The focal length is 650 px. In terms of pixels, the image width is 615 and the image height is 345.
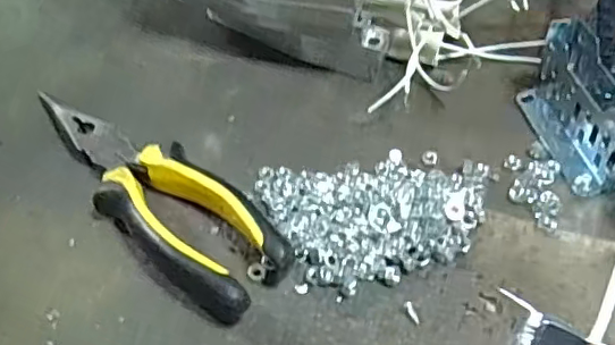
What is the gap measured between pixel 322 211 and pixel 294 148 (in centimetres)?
5.2

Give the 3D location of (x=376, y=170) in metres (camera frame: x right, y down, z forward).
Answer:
(0.034, -0.001, 0.321)

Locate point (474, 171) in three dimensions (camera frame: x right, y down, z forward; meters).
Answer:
(0.082, 0.000, 0.315)

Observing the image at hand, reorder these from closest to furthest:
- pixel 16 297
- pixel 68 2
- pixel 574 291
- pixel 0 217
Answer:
1. pixel 574 291
2. pixel 16 297
3. pixel 0 217
4. pixel 68 2

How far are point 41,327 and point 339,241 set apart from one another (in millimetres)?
138

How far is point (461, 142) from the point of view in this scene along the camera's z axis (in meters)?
0.334

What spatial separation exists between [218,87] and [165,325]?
15.0 centimetres

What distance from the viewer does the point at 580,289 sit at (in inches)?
10.59

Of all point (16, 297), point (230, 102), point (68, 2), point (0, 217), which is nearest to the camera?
point (16, 297)

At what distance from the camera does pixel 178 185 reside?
0.312 metres

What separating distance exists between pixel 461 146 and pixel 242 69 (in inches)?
5.53

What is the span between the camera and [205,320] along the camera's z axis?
28.1cm

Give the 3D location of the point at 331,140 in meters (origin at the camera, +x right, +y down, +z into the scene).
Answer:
(0.013, -0.017, 0.343)

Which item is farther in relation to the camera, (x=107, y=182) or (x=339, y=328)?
(x=107, y=182)

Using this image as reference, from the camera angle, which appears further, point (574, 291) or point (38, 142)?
point (38, 142)

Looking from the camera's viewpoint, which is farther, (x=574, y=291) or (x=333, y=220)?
(x=333, y=220)

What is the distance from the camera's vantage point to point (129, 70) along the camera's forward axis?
392 millimetres

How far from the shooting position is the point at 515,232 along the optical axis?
0.293 m

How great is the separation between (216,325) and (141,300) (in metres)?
0.038

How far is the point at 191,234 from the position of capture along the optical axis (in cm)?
31.2

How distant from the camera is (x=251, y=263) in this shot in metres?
0.297

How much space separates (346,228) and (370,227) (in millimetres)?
11

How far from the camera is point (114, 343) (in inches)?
11.03
